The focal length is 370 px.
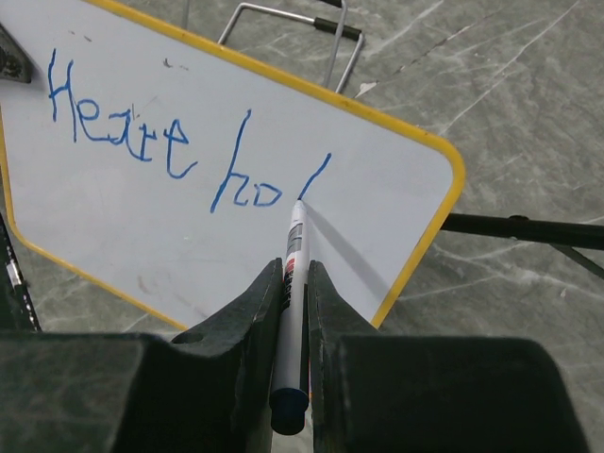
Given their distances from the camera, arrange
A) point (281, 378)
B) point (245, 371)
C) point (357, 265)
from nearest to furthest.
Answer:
point (245, 371)
point (281, 378)
point (357, 265)

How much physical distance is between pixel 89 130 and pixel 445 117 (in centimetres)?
30.3

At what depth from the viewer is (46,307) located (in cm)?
38.4

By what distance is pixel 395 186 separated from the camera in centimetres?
18.9

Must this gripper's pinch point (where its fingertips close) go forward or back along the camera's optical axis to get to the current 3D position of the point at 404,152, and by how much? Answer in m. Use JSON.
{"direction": "forward", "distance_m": 0.032}

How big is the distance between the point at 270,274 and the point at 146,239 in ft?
0.534

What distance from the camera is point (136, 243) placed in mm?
263

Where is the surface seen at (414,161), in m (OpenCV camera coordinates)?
(0.052, -0.031, 0.182)

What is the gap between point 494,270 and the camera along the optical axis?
32.4 cm

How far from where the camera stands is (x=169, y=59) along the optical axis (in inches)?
7.85

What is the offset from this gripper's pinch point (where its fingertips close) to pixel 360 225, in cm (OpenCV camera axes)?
(3.3, -1.8, 5.3)

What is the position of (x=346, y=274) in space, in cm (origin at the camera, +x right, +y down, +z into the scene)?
(2.2, 2.9, 21.6)

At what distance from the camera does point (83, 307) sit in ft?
1.239

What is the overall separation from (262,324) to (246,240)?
0.477ft

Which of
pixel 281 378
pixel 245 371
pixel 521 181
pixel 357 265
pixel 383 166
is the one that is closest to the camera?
pixel 245 371

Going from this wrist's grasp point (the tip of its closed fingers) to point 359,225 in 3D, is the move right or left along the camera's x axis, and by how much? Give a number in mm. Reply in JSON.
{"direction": "right", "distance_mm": 32}

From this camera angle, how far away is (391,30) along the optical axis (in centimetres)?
38.7

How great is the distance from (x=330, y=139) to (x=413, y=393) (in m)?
0.170

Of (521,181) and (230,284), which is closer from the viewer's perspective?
(230,284)

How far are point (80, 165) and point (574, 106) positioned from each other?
16.49 inches

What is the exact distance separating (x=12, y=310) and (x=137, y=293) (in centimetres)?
21.1

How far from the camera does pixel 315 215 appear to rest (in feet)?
0.685

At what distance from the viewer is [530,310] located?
313mm

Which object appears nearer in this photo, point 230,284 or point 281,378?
point 281,378

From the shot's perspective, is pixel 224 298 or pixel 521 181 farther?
pixel 521 181

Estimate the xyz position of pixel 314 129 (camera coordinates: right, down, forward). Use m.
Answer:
(0.003, -0.049, 0.191)

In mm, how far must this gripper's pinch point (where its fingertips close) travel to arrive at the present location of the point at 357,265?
71
